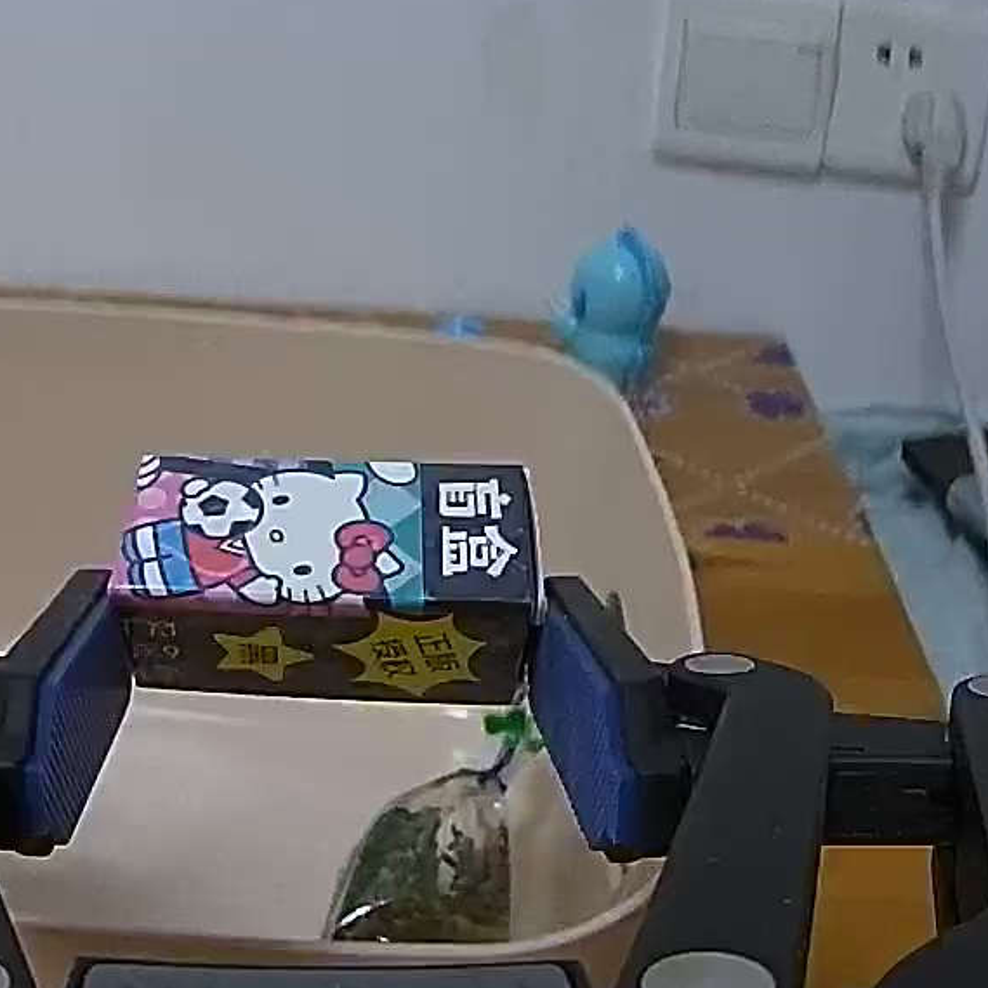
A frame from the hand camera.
Let's figure out how wide the cartoon box is. I need it in centimeters. Close to 2.6 centimeters.
How long is the cartoon box please? I need it in centimeters. Around 4.5 centimeters long.
What distance separates the cartoon box located at (330,566) from the green packet located at (422,862)? I need it in centimeters. approx 16.7 centimeters
Give the depth of the green packet relative to the camera. I need it in centimeters. It's roughly 27.0 centimeters from the lens.
Give me the range from the camera to the cartoon box. I need it in centimeters. The depth is 13.5 centimeters.
